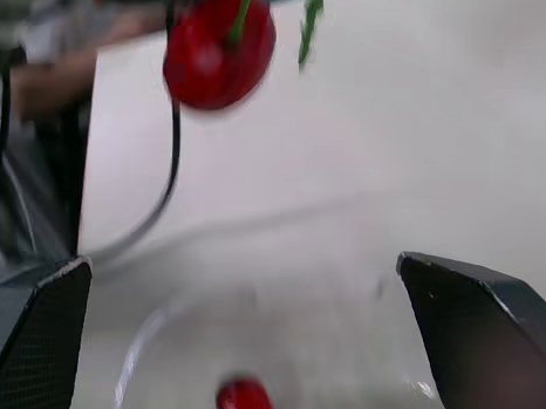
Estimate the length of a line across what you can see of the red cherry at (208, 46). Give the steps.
Real size ≈ 2.6 cm
Edges: (171, 34), (268, 66)
Size in pixels = √((268 - 171)² + (66 - 34)²) = 102 px
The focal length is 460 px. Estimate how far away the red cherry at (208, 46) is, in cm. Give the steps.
Distance from the camera = focal length · real size / size in pixels = 460 · 2.6 / 102 = 11.7 cm
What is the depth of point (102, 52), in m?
0.67
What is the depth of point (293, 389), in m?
0.24
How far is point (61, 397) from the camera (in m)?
0.08
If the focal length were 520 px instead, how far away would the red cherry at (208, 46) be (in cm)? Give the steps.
Distance from the camera = focal length · real size / size in pixels = 520 · 2.6 / 102 = 13.3 cm
